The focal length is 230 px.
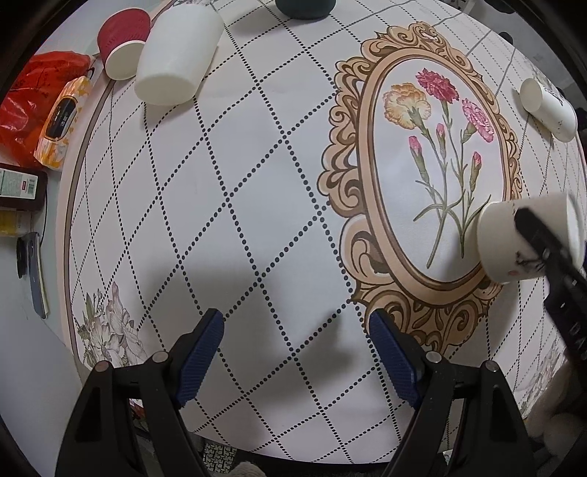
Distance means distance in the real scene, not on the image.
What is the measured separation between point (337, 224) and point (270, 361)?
0.801 feet

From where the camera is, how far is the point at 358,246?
0.323 m

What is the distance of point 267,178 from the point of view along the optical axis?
0.329 metres

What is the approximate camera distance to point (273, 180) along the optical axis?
0.329m

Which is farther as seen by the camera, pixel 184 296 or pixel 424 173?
pixel 184 296

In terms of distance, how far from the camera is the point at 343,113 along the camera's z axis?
1.045 ft

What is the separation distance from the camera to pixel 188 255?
34.1cm

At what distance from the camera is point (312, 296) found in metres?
0.330

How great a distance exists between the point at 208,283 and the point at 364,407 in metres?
0.357

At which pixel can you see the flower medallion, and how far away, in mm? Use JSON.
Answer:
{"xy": [436, 165], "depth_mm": 308}

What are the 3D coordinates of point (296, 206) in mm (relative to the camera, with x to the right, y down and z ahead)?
(2, -61, 328)

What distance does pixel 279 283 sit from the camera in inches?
13.08

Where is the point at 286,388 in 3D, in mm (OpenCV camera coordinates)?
(-16, 242, 336)

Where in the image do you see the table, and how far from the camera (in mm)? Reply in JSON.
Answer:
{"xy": [256, 183], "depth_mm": 330}

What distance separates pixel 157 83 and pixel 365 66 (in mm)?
376

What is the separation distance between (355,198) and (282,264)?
0.147 metres

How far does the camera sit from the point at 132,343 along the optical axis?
358mm
